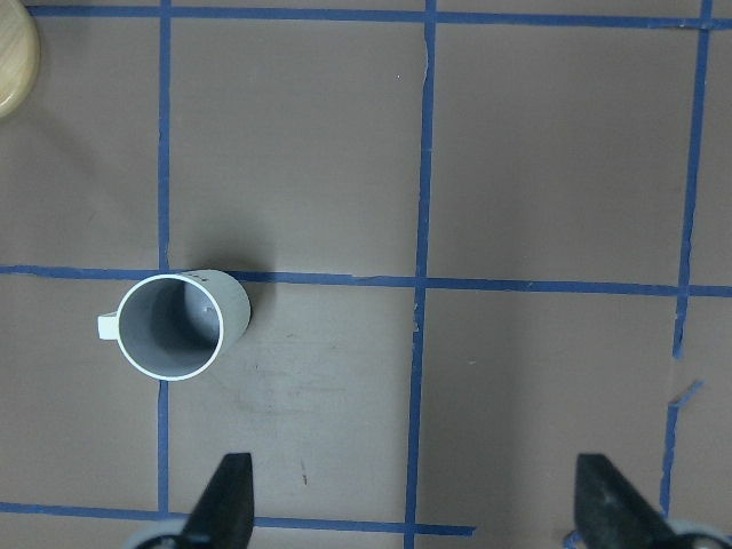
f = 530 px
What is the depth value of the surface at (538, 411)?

Around 50.1cm.

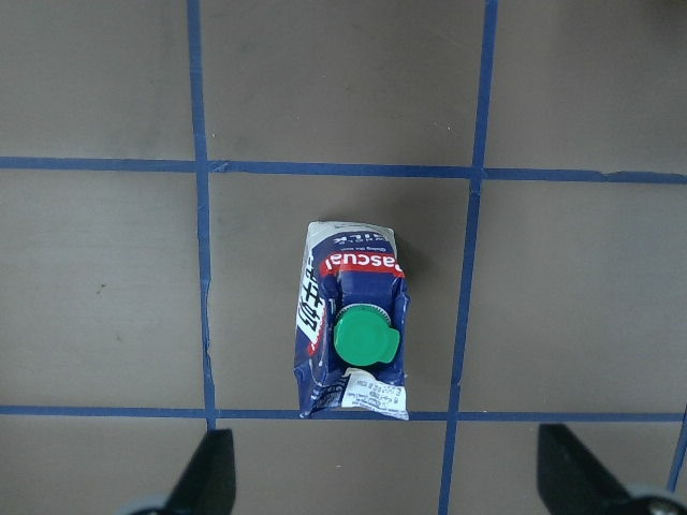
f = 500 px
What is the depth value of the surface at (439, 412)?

Around 49.5cm.

